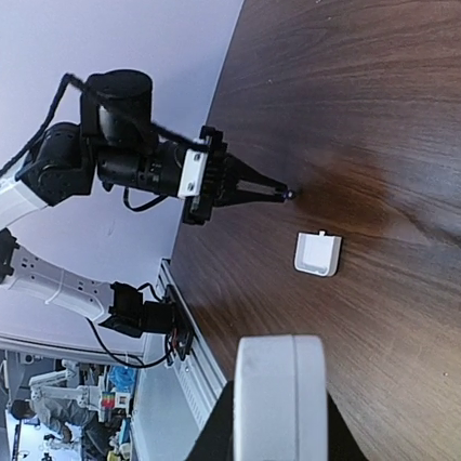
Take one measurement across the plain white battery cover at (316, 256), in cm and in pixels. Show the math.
Physical span ~ 3.9 cm
Opposite edges: (314, 273), (321, 232)
Span in pixels = sqrt((321 - 314)**2 + (273 - 232)**2) = 42 px
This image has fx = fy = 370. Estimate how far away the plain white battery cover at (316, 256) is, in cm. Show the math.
Distance from the camera = focal length * physical span / span in pixels = 370 * 3.9 / 42 = 34.4 cm
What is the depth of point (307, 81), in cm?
42.6
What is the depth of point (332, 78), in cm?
38.0
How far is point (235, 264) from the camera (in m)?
0.503
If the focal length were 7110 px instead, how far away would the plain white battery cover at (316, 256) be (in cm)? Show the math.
Distance from the camera = focal length * physical span / span in pixels = 7110 * 3.9 / 42 = 660.2 cm
